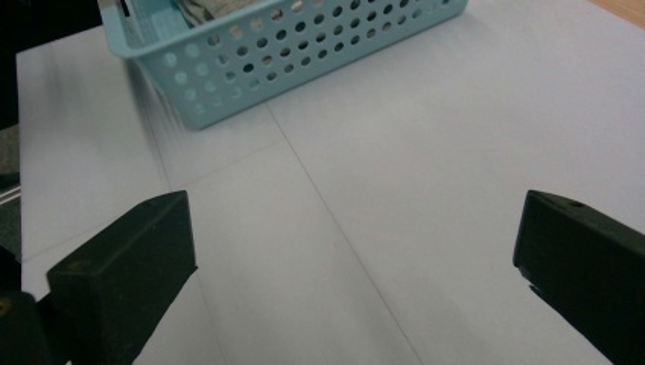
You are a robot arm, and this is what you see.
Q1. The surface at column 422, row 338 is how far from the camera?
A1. About 0.172 meters

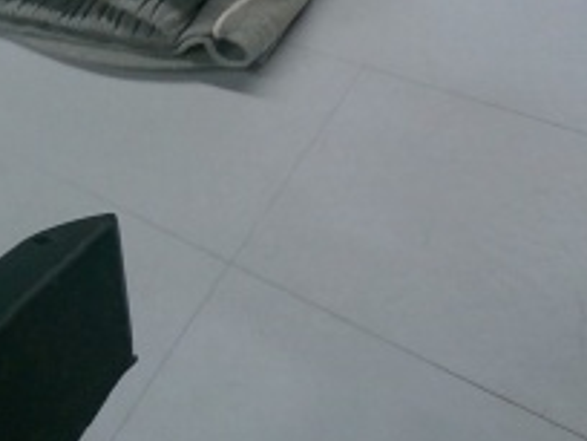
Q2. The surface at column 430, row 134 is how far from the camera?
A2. About 0.217 meters

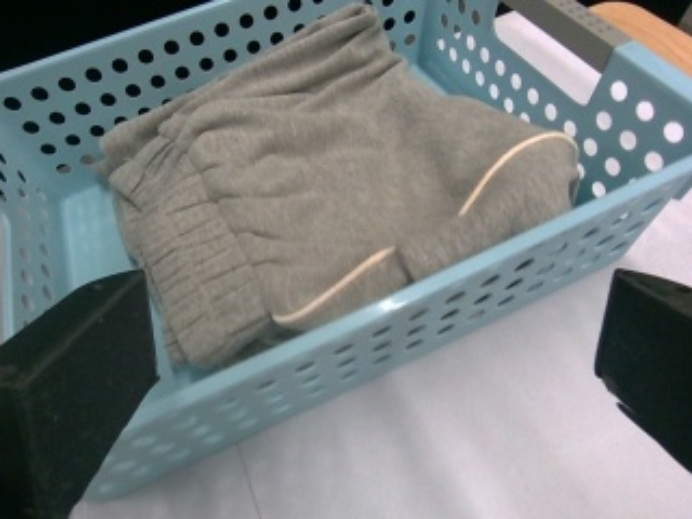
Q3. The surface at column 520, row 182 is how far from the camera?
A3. About 0.164 meters

